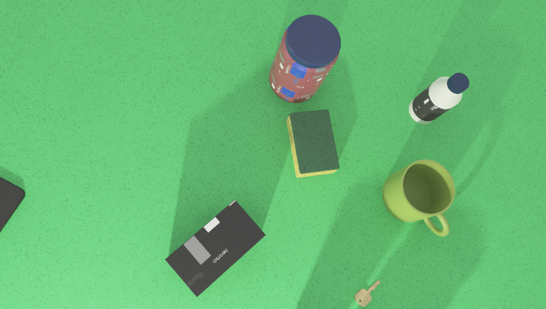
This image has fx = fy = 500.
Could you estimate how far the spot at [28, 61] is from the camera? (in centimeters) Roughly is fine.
80 cm.
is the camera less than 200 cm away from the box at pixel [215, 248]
Yes.
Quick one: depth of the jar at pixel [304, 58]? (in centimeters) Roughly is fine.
71 cm.
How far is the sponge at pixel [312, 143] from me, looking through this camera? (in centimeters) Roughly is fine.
80 cm.
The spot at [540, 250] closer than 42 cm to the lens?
No.
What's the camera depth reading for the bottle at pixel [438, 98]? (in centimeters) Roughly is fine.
79 cm.
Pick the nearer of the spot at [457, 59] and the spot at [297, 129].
The spot at [297, 129].
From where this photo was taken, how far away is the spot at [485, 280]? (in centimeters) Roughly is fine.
83 cm.
